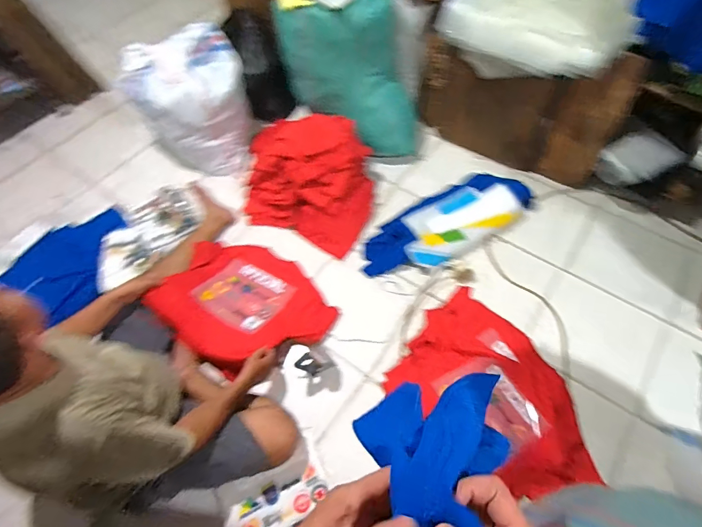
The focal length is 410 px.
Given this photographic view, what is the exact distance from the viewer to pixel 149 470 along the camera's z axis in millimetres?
1072

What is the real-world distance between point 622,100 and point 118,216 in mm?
2234

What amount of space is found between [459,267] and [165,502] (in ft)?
4.14

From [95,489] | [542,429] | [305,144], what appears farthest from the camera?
[305,144]

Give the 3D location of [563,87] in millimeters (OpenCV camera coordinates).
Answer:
(932, -769, 1718)

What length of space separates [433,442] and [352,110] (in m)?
1.70

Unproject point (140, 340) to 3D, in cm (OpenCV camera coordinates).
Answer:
(-72.3, 26.5, 145.6)

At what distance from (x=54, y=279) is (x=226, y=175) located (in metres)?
0.81

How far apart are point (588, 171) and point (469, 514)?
6.118 ft

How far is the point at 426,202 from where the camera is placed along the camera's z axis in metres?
1.77

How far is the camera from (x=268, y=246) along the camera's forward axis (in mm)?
1778

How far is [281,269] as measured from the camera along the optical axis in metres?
1.71

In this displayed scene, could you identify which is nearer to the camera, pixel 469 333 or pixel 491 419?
pixel 491 419

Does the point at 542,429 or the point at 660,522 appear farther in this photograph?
the point at 542,429

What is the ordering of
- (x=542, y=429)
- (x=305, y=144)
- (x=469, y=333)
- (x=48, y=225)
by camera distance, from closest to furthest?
(x=542, y=429)
(x=469, y=333)
(x=305, y=144)
(x=48, y=225)

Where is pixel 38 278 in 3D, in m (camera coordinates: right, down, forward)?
(-1.283, 0.058, 1.748)

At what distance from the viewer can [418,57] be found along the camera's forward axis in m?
1.94

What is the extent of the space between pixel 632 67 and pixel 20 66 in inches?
109.16

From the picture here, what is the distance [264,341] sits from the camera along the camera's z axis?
1490 millimetres

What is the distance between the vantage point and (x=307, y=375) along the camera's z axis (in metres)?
1.46

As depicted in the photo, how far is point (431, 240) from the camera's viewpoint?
1.67 meters

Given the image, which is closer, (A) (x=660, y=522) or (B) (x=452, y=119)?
(A) (x=660, y=522)

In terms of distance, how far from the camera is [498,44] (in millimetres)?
1678
